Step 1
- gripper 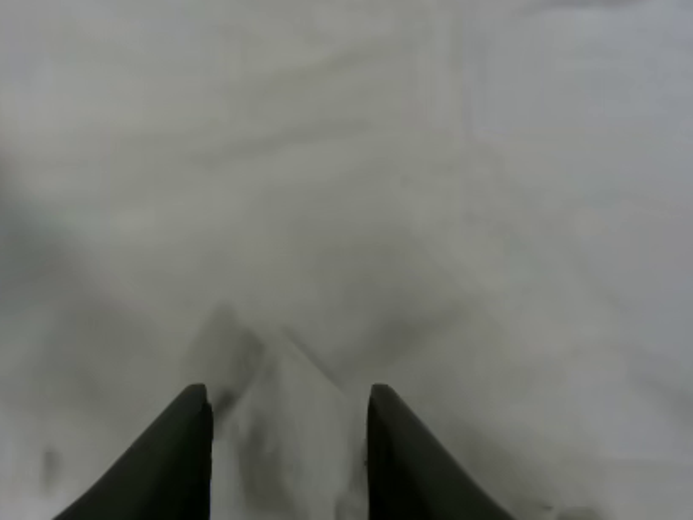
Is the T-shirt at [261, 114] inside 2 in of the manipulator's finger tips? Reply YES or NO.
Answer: NO
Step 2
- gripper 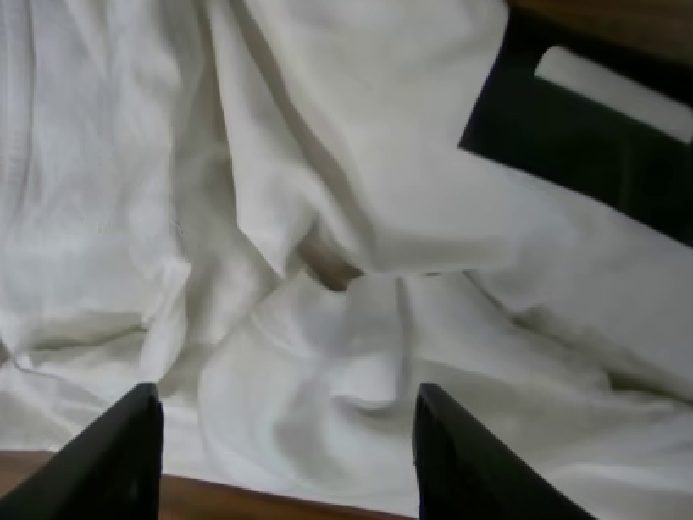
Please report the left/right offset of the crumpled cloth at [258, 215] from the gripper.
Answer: 0.4 in to the left
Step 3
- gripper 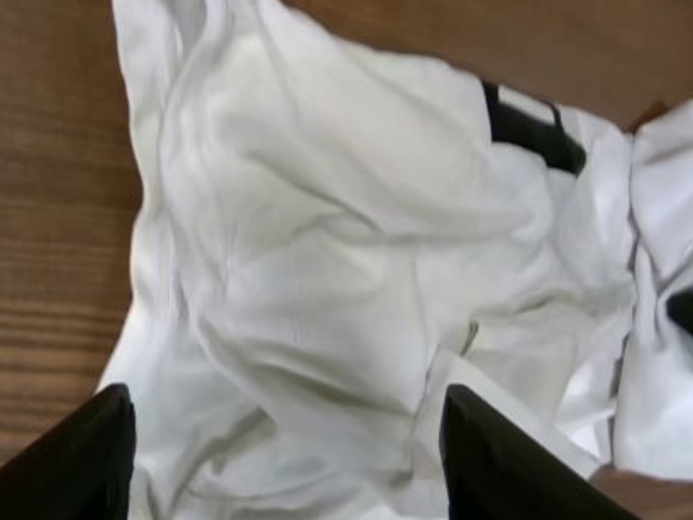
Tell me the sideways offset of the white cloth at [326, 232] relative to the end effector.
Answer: 0.5 in to the right
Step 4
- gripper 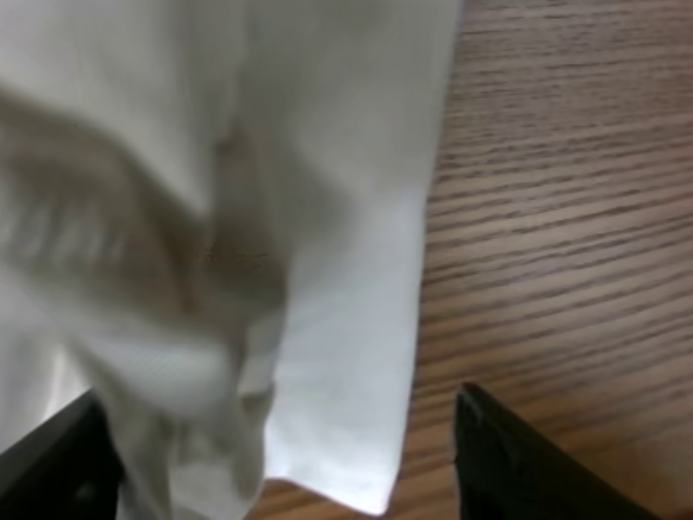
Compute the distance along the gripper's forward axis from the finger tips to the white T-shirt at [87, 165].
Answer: 1.9 in
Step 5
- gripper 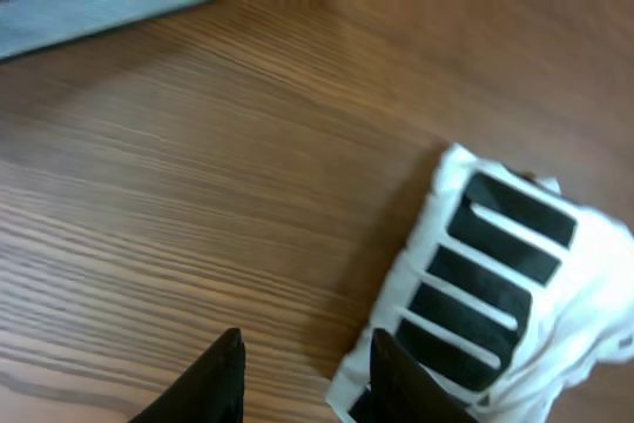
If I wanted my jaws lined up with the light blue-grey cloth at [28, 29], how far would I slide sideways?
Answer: 5.8 in to the left
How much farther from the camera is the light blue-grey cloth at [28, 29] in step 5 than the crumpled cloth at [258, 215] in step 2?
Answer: 1.1 in
